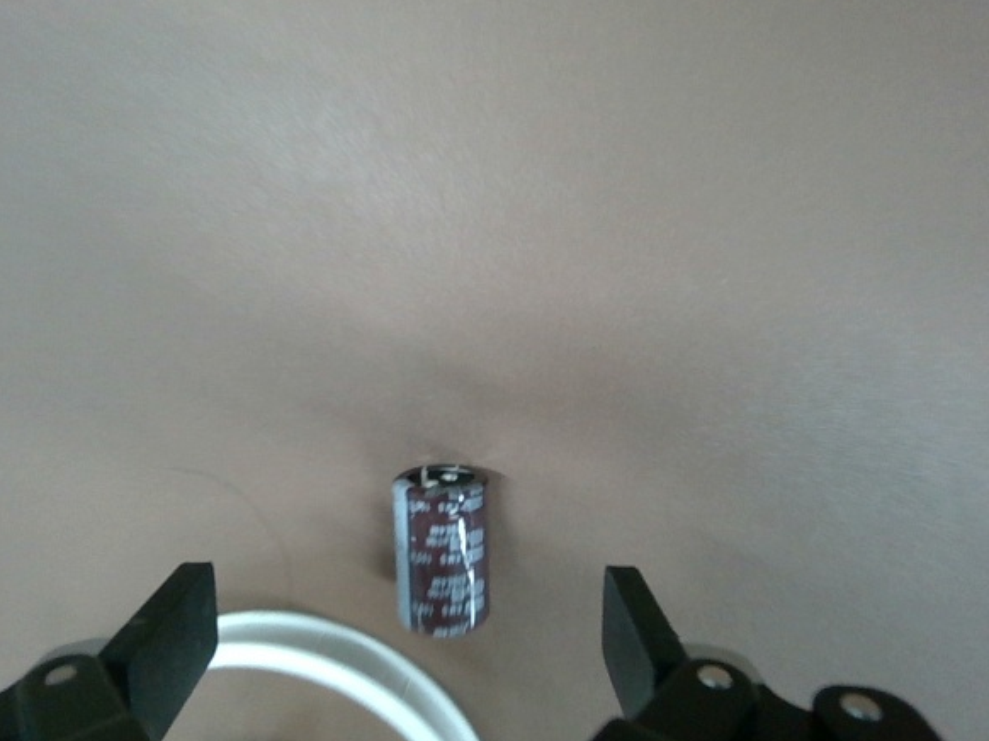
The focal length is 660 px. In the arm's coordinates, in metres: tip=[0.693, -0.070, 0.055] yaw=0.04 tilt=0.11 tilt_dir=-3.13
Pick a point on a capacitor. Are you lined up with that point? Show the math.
Capacitor: at (440, 554)
Where the gripper would land: (428, 549)
Offset right in the picture: about 0.003 m
Offset up in the picture: about -0.002 m
Picture right, in the arm's axes = (cos(yaw), sin(yaw)) = (cos(0.04), sin(0.04)) = (0.999, 0.040)
Picture up, in the arm's axes = (-sin(yaw), cos(yaw)) = (-0.040, 0.999)
Move = offset right * picture right + offset up * picture up = 0.003 * (0.999, 0.040) + (-0.002) * (-0.040, 0.999) = (0.003, -0.002) m
Goal = tip + move = (0.693, -0.070) + (0.003, -0.002) = (0.696, -0.072) m
Length of the move = sqrt(0.003^2 + (-0.002)^2) = 0.004 m
Lined up (within 0.02 m)? 0.004 < 0.02, so yes
